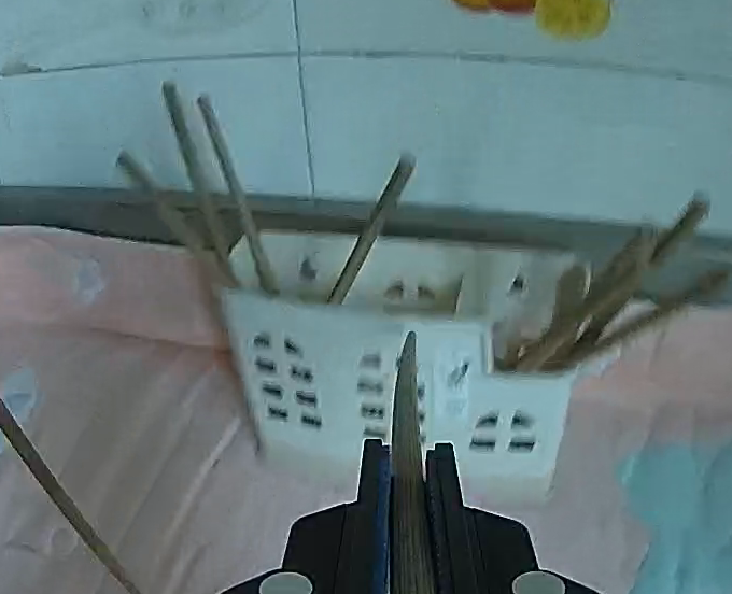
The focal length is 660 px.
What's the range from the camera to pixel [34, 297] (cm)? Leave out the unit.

56.4

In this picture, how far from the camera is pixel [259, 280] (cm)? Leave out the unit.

38.8

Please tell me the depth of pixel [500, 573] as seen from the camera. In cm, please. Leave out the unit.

7.9

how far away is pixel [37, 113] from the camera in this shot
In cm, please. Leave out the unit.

50.7

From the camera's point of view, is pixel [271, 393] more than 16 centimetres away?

yes

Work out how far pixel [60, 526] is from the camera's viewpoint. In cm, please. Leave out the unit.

38.7

